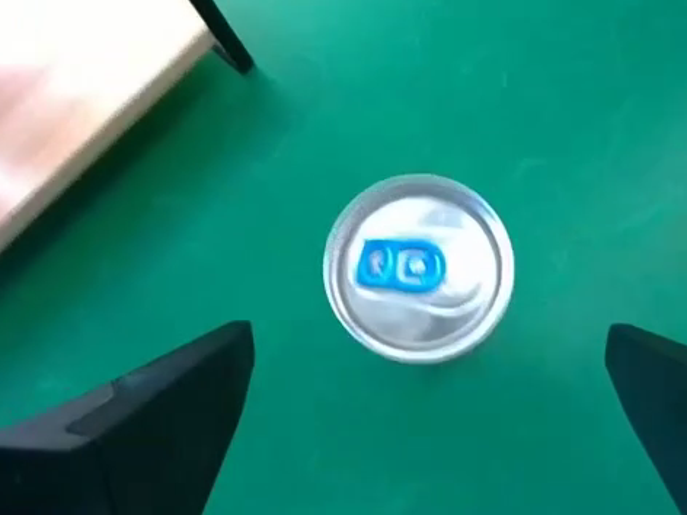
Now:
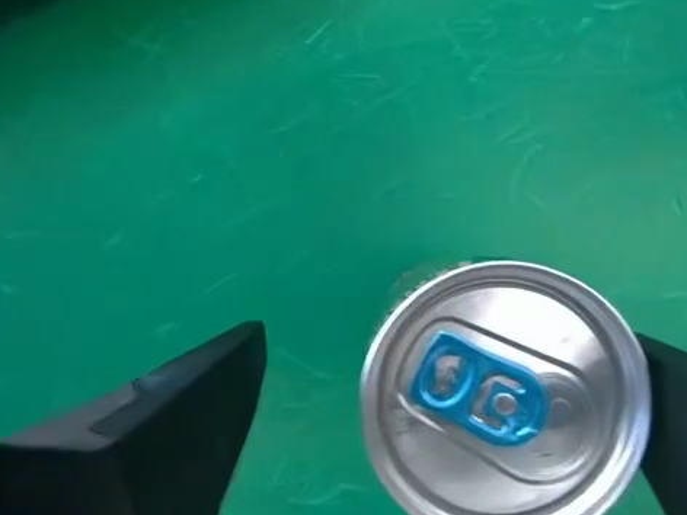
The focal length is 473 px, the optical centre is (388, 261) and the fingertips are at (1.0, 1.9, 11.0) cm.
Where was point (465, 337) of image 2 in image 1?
[380, 236]
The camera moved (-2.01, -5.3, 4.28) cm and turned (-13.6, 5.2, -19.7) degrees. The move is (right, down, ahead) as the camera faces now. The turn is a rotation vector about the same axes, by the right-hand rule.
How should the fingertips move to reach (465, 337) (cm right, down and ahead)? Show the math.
In image 1: (380, 236)
Lens distortion: small
With the camera's turn undone = (380, 236) rotated by (13.6, -5.2, 19.7) degrees = (365, 113)
Shift in y = 113 - 337 = -224 px
Pixels from centre = 113 - 261 = -148 px
Depth = (focal length · move down - pixels from centre · move ahead) / shift = (473 · (-5.3) - (-148) · 4.28) / (-224) = (-2506.9 - (-633.44)) / (-224) = -1873.46 / (-224) = 8.4 cm
Right of the camera = (x - centre x) · depth / focal length = (465 - 388) · 8.4 / 473 = 1.4 cm
Down from the camera = (y - centre y) · depth / focal length = (337 - 261) · 8.4 / 473 = 1.3 cm
From the fingertips = (right, down, depth) - fingertips = (1.4, 1.3, 8.4) - (1.0, 1.9, 11.0) = (0.4, -0.6, -2.6) cm
Would the fingertips close on that exact spot? maybe
